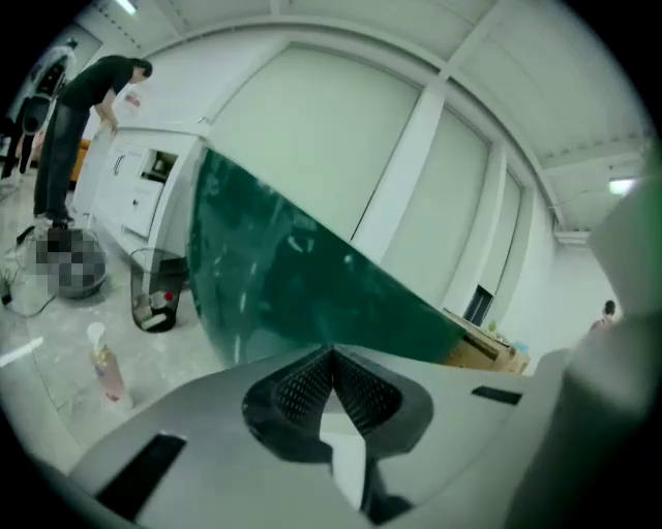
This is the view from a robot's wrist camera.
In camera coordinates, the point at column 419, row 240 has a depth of 123.0cm.
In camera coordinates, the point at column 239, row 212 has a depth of 26.1cm.
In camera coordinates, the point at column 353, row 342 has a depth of 36.8cm.
